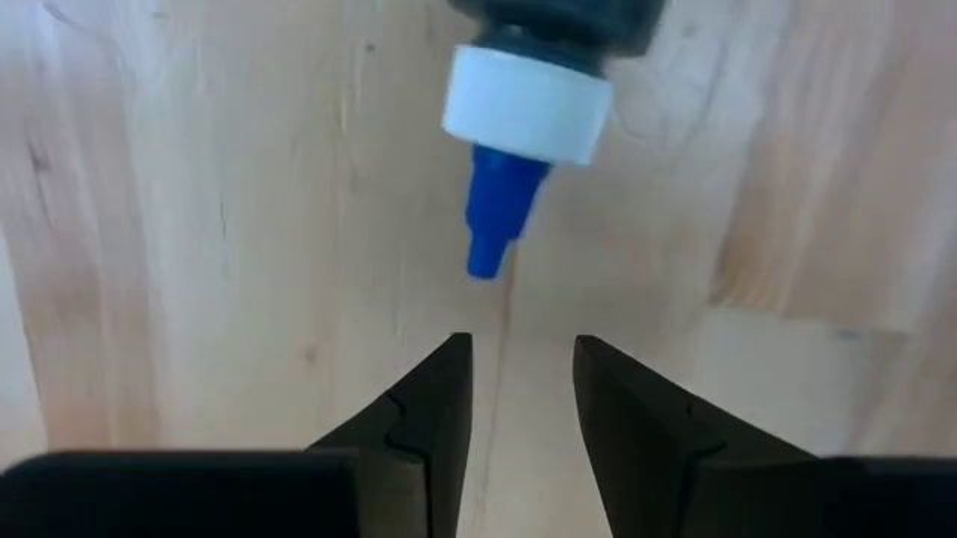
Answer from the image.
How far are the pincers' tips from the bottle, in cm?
5.9 cm
